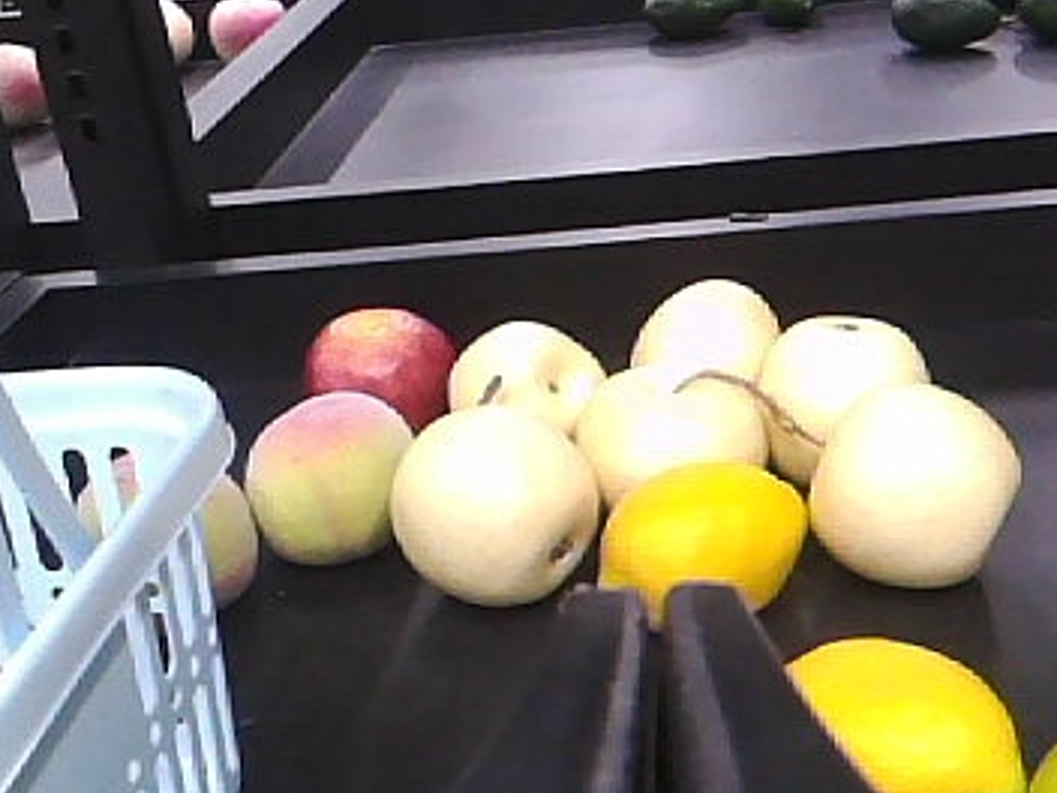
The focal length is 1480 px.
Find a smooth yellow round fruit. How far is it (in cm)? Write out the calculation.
Pixel: (698, 521)
Edges: (602, 543), (803, 543)
Apparent size = 803 - 602 = 201 px
Real size ≈ 8.1 cm
Distance = focal length · real size / apparent size = 1480 · 8.1 / 201 = 59.6 cm
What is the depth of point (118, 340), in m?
0.85
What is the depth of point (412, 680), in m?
0.59
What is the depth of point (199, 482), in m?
0.45
